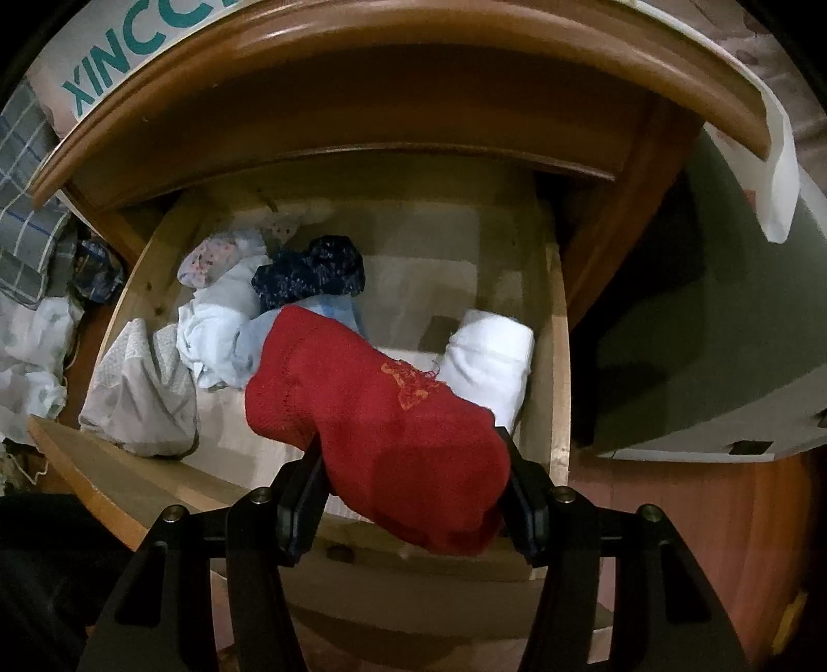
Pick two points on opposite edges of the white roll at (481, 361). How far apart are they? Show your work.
Physical span ~ 5.2 cm
Edges: (446, 345), (526, 382)
Span in pixels = sqrt((526 - 446)**2 + (382 - 345)**2) = 88 px
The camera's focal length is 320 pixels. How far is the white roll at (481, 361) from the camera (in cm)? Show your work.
Distance from the camera = focal length * physical span / span in pixels = 320 * 5.2 / 88 = 18.9 cm
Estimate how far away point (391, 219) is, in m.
0.285
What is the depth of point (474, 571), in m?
0.119
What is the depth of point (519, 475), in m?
0.083
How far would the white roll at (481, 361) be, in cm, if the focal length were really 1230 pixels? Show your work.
Distance from the camera = focal length * physical span / span in pixels = 1230 * 5.2 / 88 = 72.7 cm
